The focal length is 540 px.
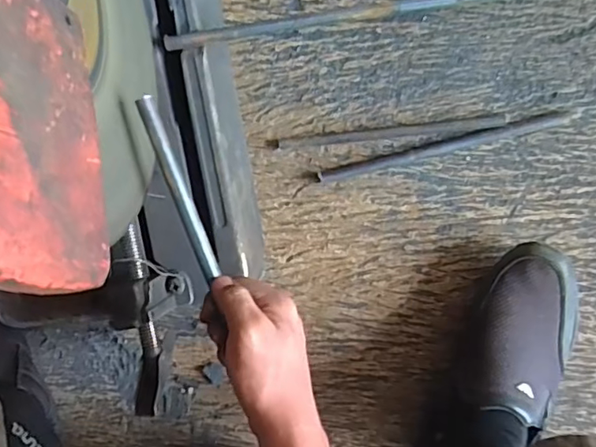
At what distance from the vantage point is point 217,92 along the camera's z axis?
504 mm

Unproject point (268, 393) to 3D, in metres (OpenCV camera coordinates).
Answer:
(-0.018, 0.105, 0.329)

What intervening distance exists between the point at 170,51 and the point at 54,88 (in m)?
0.259

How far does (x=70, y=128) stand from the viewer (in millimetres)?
258

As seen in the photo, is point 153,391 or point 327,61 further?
point 327,61

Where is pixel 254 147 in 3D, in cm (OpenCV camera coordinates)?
(-4.4, -7.8, 55.8)

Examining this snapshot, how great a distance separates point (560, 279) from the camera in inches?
19.20

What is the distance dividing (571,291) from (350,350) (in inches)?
8.84

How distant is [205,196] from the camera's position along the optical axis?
1.638 feet

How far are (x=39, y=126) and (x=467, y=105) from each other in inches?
16.21

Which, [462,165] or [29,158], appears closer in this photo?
[29,158]

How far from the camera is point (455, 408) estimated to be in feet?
1.551

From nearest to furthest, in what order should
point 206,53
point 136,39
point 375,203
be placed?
1. point 136,39
2. point 206,53
3. point 375,203

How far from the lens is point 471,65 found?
526 millimetres

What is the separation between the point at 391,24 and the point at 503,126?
0.148 meters

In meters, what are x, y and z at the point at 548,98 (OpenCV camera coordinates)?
(0.244, -0.121, 0.521)

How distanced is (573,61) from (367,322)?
327mm

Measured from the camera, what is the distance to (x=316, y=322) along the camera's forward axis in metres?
0.567

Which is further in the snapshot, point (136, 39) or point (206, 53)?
point (206, 53)

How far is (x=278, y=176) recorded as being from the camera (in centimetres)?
56.1

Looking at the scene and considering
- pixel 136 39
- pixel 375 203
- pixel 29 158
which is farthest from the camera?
pixel 375 203

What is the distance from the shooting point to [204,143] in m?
0.493

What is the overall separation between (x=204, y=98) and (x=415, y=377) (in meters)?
0.352
